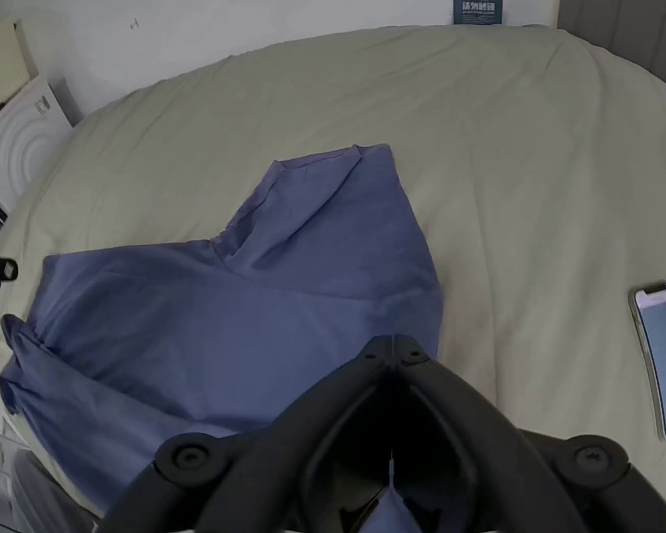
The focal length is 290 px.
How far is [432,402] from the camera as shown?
0.071 meters

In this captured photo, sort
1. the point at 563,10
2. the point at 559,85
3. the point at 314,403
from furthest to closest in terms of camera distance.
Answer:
1. the point at 563,10
2. the point at 559,85
3. the point at 314,403

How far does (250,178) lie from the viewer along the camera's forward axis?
35.2 cm

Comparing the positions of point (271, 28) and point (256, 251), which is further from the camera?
point (271, 28)

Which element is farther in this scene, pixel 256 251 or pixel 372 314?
pixel 256 251

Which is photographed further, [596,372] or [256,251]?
[256,251]

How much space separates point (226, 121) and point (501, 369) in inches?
21.17

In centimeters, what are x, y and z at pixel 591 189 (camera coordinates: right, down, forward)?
(27.6, -7.3, 22.1)

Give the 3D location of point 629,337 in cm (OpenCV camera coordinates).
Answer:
(23.8, 7.6, 15.3)

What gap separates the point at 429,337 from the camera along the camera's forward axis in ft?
0.677

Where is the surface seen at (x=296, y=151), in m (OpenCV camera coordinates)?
(-0.051, -0.146, 0.360)

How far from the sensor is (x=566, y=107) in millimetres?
284

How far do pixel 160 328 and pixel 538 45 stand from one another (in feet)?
2.827

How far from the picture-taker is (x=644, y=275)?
16.6 centimetres

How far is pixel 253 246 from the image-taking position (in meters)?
0.283

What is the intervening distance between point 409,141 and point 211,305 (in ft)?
0.940

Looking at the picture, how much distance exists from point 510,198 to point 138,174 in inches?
22.80

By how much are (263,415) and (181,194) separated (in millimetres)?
305

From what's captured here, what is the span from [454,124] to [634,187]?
9.80 inches

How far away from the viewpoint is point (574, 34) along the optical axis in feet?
1.413

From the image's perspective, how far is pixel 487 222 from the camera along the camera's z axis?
24.2 centimetres

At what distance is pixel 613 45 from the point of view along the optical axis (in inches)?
12.13

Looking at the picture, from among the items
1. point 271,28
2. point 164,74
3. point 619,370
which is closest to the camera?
point 619,370
